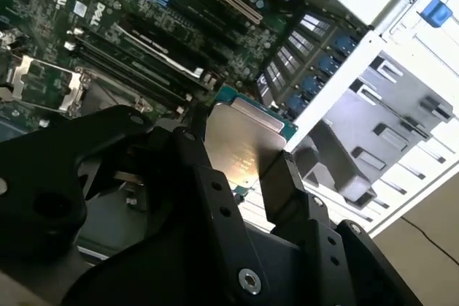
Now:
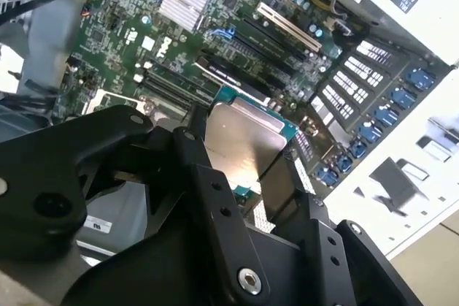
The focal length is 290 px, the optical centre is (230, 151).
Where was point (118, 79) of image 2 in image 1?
[51, 47]
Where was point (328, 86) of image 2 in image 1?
[272, 63]
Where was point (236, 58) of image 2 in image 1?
[175, 30]
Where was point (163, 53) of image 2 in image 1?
[97, 21]
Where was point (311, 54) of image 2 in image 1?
[252, 27]
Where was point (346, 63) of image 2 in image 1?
[289, 38]
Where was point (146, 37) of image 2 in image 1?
[77, 2]
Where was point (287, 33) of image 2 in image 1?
[227, 3]
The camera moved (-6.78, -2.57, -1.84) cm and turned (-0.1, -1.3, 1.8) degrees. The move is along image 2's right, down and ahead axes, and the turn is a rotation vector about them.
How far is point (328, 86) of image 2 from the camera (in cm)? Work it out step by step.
In image 1: (272, 63)
Lens distortion: small
Corrected for the turn = (272, 63) rotated by (0.1, 1.3, -1.8) degrees = (276, 61)
Parallax in x = 276 − 328 = -52 px
Pixels from centre = 276 − 230 = 46 px
Depth = (focal length × move right − pixels from centre × move ahead) ÷ parallax = (290 × (-6.78) − 46 × (-1.84)) ÷ (-52) = (-1966.2 − (-84.64)) ÷ (-52) = -1881.56 ÷ (-52) = 36.2 cm
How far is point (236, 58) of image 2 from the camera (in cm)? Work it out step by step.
In image 1: (175, 30)
Lens distortion: small
Corrected for the turn = (175, 30) rotated by (0.1, 1.3, -1.8) degrees = (178, 32)
Parallax in x = 178 − 236 = -58 px
Pixels from centre = 178 − 230 = -52 px
Depth = (focal length × move right − pixels from centre × move ahead) ÷ parallax = (290 × (-6.78) − (-52) × (-1.84)) ÷ (-58) = (-1966.2 − 95.68) ÷ (-58) = -2061.88 ÷ (-58) = 35.5 cm
